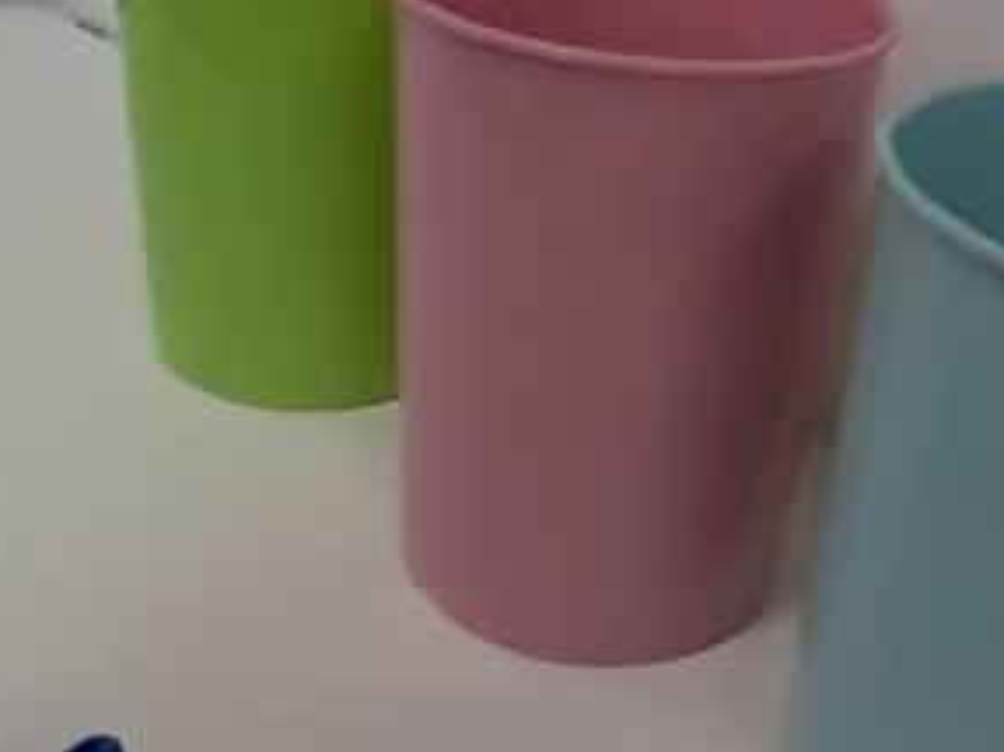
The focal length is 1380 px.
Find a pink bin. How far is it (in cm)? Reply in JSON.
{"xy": [624, 229], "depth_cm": 39.6}
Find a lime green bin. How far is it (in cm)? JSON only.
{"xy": [257, 40], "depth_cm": 52.1}
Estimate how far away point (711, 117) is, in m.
0.379
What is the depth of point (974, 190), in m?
0.397
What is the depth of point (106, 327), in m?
0.655
